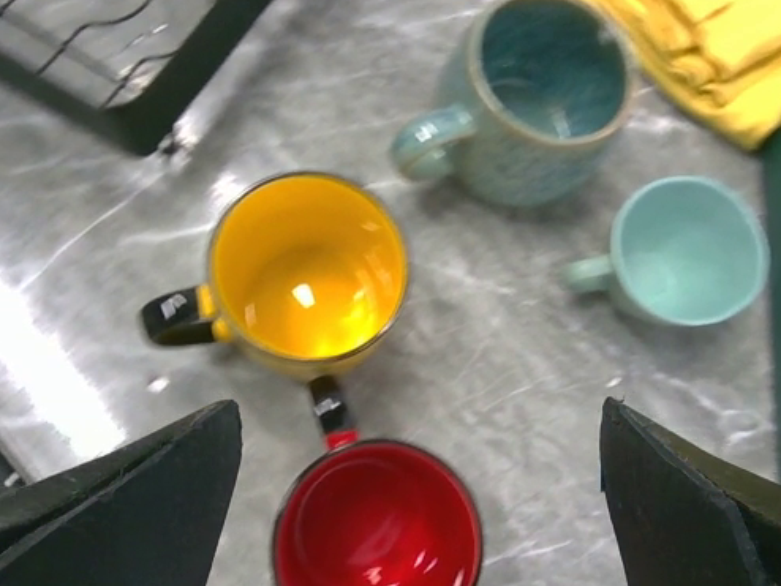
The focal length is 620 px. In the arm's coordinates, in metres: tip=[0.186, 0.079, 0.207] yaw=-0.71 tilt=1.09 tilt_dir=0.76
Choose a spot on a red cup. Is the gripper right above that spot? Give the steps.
Red cup: pixel (380, 531)
Spot straight below the gripper: (376, 438)
Gap right in the picture ≈ 0.009 m
Gap up in the picture ≈ -0.046 m
Picture right, in the arm's axes = (cos(yaw), sin(yaw)) = (cos(-0.71), sin(-0.71)) = (0.758, -0.652)
Picture up, in the arm's axes = (-sin(yaw), cos(yaw)) = (0.652, 0.758)
Move = gap right · picture right + gap up · picture up = 0.009 · (0.758, -0.652) + (-0.046) · (0.652, 0.758) = (-0.023, -0.041) m
Target = tip + move = (0.186, 0.079) + (-0.023, -0.041) = (0.163, 0.038) m
Distance to move = √((-0.023)² + (-0.041)²) = 0.047 m
Lined up (within 0.02 m)? 0.047 ≥ 0.02, so no
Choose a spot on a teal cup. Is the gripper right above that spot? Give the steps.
Teal cup: pixel (685, 264)
Spot straight below the gripper: (376, 438)
Gap right in the picture ≈ 0.197 m
Gap up in the picture ≈ 0.114 m
Picture right, in the arm's axes = (cos(yaw), sin(yaw)) = (cos(-0.71), sin(-0.71)) = (0.758, -0.652)
Picture up, in the arm's axes = (-sin(yaw), cos(yaw)) = (0.652, 0.758)
Move = gap right · picture right + gap up · picture up = 0.197 · (0.758, -0.652) + 0.114 · (0.652, 0.758) = (0.224, -0.042) m
Target = tip + move = (0.186, 0.079) + (0.224, -0.042) = (0.410, 0.037) m
Distance to move = √(0.224² + (-0.042)²) = 0.228 m
Lined up (within 0.02 m)? 0.228 ≥ 0.02, so no
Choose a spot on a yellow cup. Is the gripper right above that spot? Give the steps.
Yellow cup: pixel (309, 264)
Spot straight below the gripper: (376, 438)
Gap right in the picture ≈ -0.034 m
Gap up in the picture ≈ 0.098 m
Picture right, in the arm's axes = (cos(yaw), sin(yaw)) = (cos(-0.71), sin(-0.71)) = (0.758, -0.652)
Picture up, in the arm's axes = (-sin(yaw), cos(yaw)) = (0.652, 0.758)
Move = gap right · picture right + gap up · picture up = -0.034 · (0.758, -0.652) + 0.098 · (0.652, 0.758) = (0.038, 0.096) m
Target = tip + move = (0.186, 0.079) + (0.038, 0.096) = (0.224, 0.175) m
Distance to move = √(0.038² + 0.096²) = 0.103 m
Lined up (within 0.02 m)? 0.103 ≥ 0.02, so no
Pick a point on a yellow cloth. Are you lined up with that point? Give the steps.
Yellow cloth: pixel (731, 38)
Spot straight below the gripper: (376, 438)
Gap right in the picture ≈ 0.231 m
Gap up in the picture ≈ 0.266 m
Picture right, in the arm's axes = (cos(yaw), sin(yaw)) = (cos(-0.71), sin(-0.71)) = (0.758, -0.652)
Picture up, in the arm's axes = (-sin(yaw), cos(yaw)) = (0.652, 0.758)
Move = gap right · picture right + gap up · picture up = 0.231 · (0.758, -0.652) + 0.266 · (0.652, 0.758) = (0.349, 0.051) m
Target = tip + move = (0.186, 0.079) + (0.349, 0.051) = (0.535, 0.130) m
Distance to move = √(0.349² + 0.051²) = 0.353 m
Lined up (within 0.02 m)? 0.353 ≥ 0.02, so no
